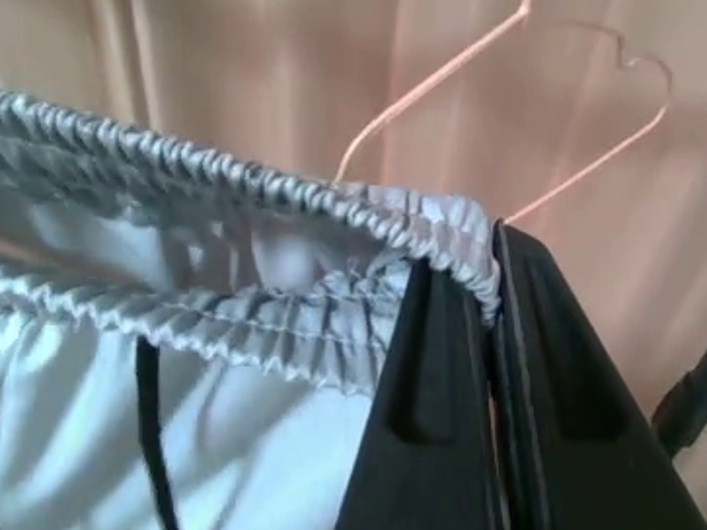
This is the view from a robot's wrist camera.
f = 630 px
I'd like the distance from the camera to point x=595, y=8. No need to be exact.
=> Looks like 459 millimeters.
Tell me the distance from the camera to point x=639, y=149. No need to be exact.
=> 520 millimeters.
Estimate the real-world distance between point x=674, y=78 and point x=639, y=149. No need to be exact.
=> Somewhere around 68 millimeters.
Distance of point x=680, y=55 from the lens? No need to be exact.
=> 460 millimeters or so.
